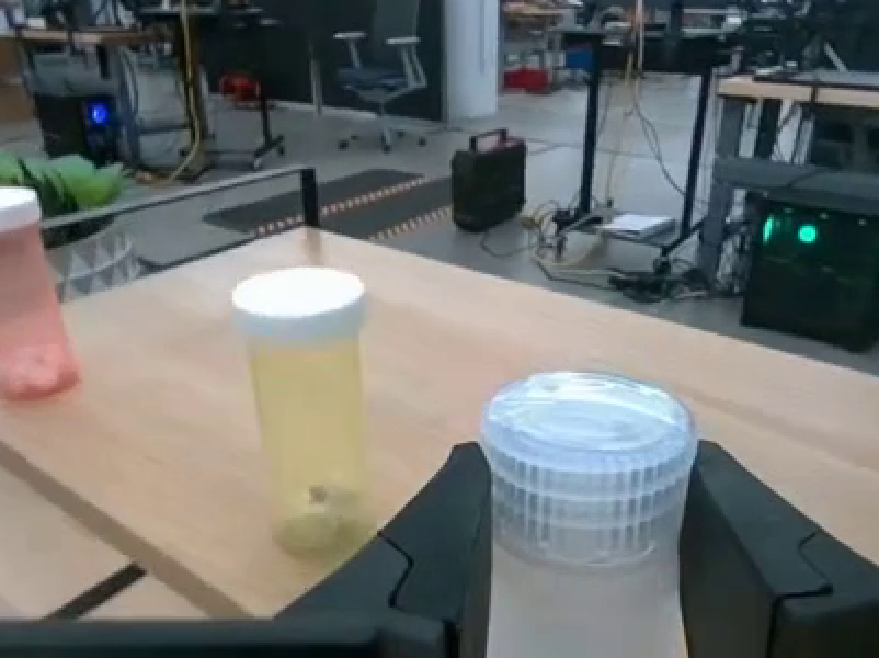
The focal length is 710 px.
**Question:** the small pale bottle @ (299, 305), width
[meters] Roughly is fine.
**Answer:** 0.02

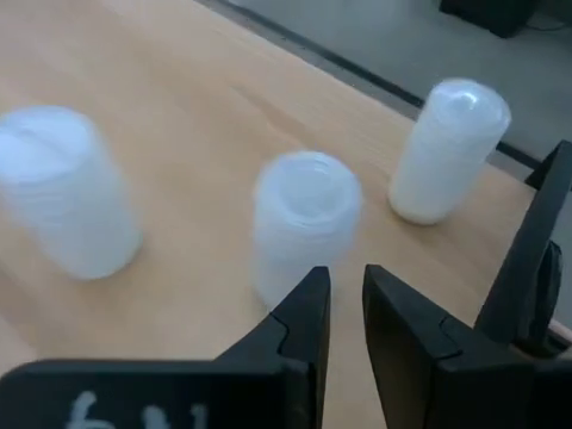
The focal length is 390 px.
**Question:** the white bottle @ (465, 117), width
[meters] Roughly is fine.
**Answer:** 0.03

